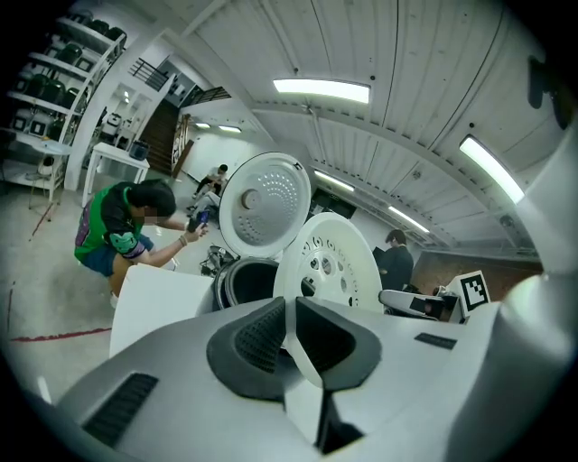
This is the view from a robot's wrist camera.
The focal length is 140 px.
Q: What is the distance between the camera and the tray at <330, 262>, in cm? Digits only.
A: 18.5
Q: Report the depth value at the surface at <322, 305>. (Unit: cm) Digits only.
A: 7.4
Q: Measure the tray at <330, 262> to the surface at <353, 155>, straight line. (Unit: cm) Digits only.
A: 321.5
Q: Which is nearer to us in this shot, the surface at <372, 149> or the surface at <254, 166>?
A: surface at <254, 166>
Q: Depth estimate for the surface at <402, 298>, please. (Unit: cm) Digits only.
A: 16.0
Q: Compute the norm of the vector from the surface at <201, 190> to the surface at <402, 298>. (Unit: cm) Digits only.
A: 359.4
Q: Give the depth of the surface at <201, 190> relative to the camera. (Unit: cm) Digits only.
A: 278.9
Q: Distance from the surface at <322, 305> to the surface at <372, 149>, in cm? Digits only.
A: 291.1
